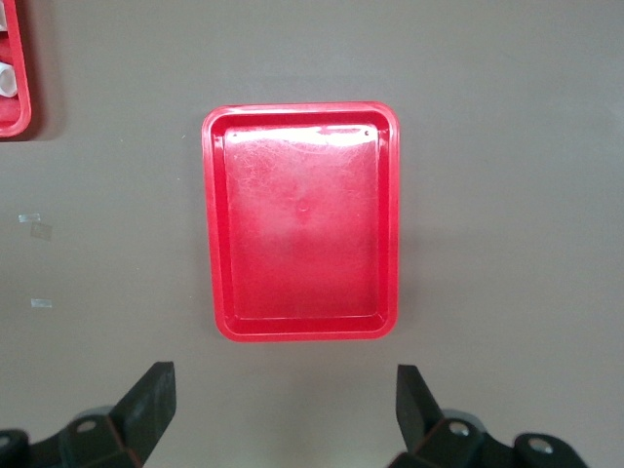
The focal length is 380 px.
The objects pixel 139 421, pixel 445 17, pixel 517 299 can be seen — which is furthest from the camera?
pixel 517 299

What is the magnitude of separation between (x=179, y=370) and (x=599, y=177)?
27.26 inches

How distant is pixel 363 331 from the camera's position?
55.1 centimetres

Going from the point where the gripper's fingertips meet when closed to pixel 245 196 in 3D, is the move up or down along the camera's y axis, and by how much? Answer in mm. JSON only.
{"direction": "up", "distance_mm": 116}

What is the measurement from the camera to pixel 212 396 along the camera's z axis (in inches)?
23.52

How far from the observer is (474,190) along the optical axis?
544mm

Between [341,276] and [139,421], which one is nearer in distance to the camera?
[139,421]

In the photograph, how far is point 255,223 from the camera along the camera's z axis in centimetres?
55.2

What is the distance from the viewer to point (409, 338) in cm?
58.1

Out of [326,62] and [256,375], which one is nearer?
[326,62]

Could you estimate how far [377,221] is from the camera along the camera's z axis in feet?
1.80

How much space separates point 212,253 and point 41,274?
10.80 inches

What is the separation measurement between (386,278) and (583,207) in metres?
0.31

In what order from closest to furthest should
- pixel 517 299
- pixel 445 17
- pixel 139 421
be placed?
pixel 139 421 < pixel 445 17 < pixel 517 299

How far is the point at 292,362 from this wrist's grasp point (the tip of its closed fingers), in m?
0.45

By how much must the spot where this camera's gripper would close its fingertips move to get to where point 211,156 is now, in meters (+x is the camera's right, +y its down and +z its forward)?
(-0.129, -0.166, 0.344)

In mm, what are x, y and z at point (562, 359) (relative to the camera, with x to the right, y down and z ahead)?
(388, 194, 585)

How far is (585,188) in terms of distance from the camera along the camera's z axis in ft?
1.78

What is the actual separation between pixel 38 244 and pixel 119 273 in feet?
0.42

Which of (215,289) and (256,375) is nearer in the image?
(215,289)

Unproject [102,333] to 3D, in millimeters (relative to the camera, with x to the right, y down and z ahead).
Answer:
(-329, 153, 582)

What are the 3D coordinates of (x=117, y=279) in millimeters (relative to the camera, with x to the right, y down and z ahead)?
(-298, 66, 568)

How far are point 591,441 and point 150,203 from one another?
78.8 centimetres

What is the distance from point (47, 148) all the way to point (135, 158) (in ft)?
0.42

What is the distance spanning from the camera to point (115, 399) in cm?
59.9

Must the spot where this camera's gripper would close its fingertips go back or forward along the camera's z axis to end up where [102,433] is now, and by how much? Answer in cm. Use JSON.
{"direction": "back", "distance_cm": 6.0}

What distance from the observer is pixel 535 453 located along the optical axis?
0.09m
